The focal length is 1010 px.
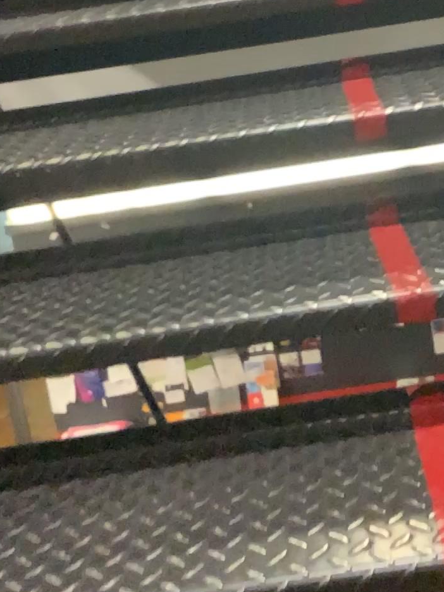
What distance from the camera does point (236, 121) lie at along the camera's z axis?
1.57 meters

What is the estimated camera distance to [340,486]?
1185 mm

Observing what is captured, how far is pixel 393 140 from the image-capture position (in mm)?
1523

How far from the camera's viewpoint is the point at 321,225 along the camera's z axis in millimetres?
1521

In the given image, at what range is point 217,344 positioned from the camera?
130cm

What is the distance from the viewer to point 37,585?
1.12 meters

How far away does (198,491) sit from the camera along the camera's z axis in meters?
1.23

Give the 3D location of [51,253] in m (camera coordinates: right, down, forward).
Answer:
(-0.26, -0.07, 1.61)

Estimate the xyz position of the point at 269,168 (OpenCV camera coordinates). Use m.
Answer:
(0.07, -0.20, 1.55)

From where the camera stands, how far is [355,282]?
1.32 m

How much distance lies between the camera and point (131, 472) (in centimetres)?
130

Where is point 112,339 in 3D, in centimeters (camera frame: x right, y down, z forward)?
(-14, 5, 131)
